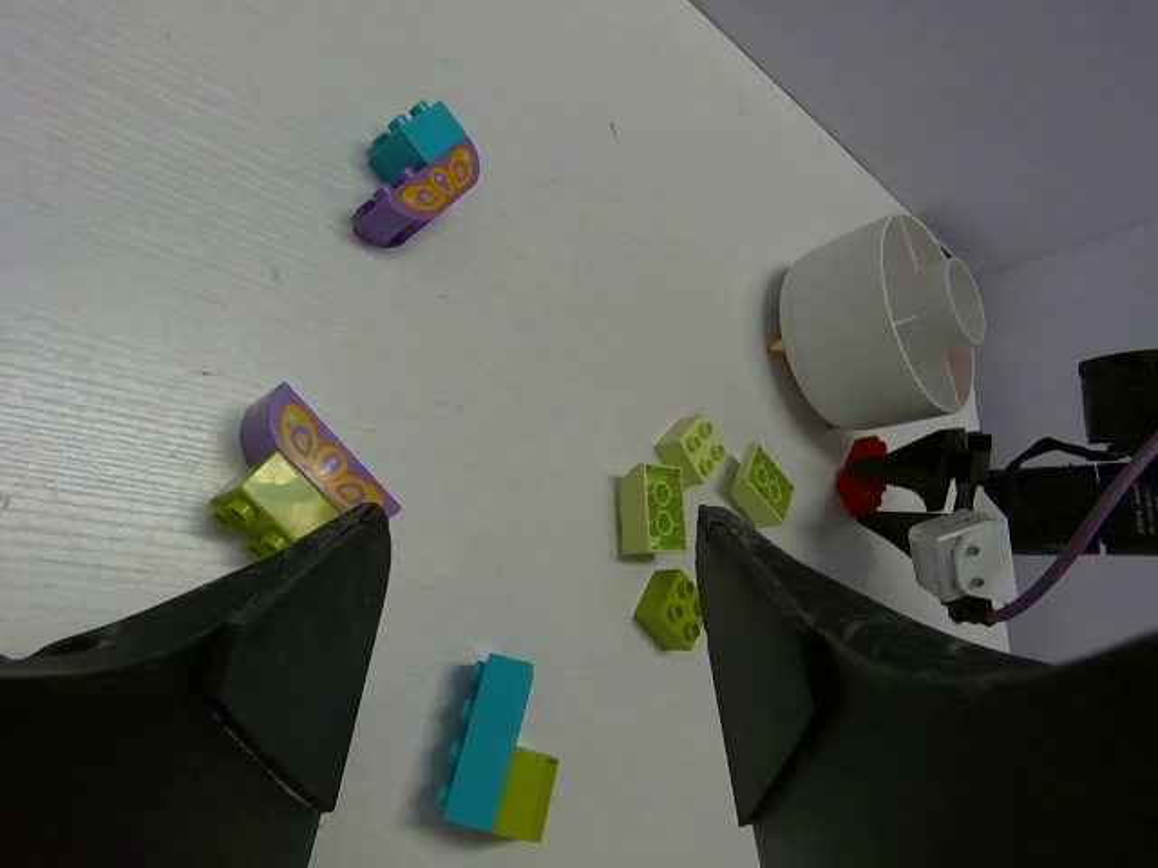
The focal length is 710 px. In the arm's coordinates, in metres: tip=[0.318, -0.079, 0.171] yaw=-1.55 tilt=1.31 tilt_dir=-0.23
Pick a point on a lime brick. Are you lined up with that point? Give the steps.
Lime brick: at (670, 613)
Where the gripper would land, going straight down: (261, 587)
Offset right in the image ≈ 0.203 m
Offset up in the image ≈ 0.003 m
Image right, in the arm's axes = (cos(yaw), sin(yaw)) = (cos(-1.55), sin(-1.55)) = (0.021, -1.000)
Image up, in the arm's axes = (-sin(yaw), cos(yaw)) = (1.000, 0.021)
Move = offset right * image right + offset up * image up = 0.203 * (0.021, -1.000) + 0.003 * (1.000, 0.021) = (0.007, -0.203) m
Goal = tip + move = (0.318, -0.079) + (0.007, -0.203) = (0.325, -0.282) m
Distance to move = sqrt(0.007^2 + (-0.203)^2) = 0.203 m
Lined up (within 0.02 m)? 0.203 >= 0.02, so no
